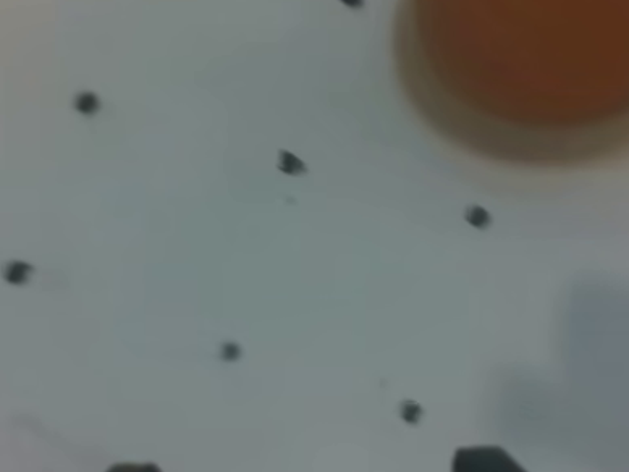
Tell me the distance from the viewpoint to point [165, 429]. Use m. A rough figure will do. Digits only.
=> 0.34
what's the real distance point [165, 429] to point [16, 346]
Use m. A rough figure will do. Digits only.
=> 0.07
Based on this photo, what's the distance between point [141, 442] and point [594, 23]? Use m. A rough figure will do. Digits only.
=> 0.20
What's the range from the camera to point [141, 442]? Use m. A rough figure will do. Digits only.
=> 0.34
How far into the scene is point [207, 303], counting from the camera? Use m. A rough figure will do. Digits only.
=> 0.35
Taking depth into account, what's the distance between point [207, 303] and point [131, 110]? Use m. A rough figure will do. Digits only.
=> 0.08
Given point [437, 126] and point [594, 23], return the one farther from the camera.
=> point [437, 126]
